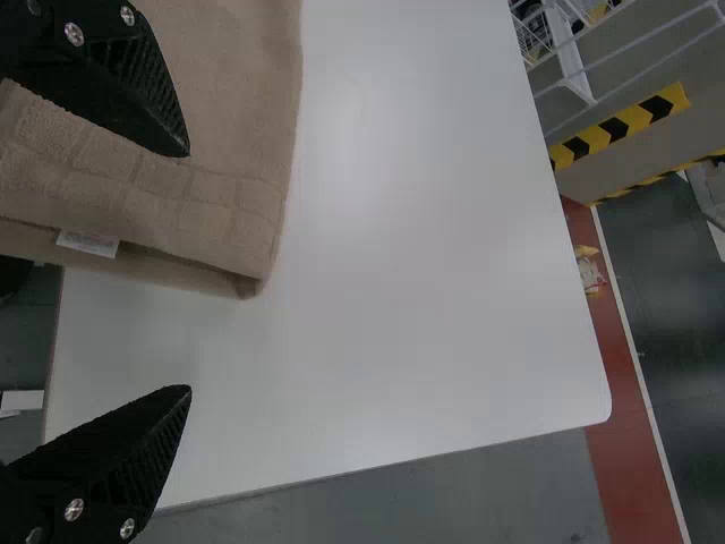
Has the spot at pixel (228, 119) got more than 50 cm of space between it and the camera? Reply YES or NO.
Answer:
NO
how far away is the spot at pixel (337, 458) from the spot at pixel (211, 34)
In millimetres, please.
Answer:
305 mm
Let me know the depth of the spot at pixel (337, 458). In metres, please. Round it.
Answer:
0.29 m
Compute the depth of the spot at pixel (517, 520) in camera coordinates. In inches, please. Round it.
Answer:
62 in
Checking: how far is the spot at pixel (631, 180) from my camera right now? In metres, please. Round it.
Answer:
2.65 m
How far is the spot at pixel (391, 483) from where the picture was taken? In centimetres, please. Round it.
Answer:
128 cm
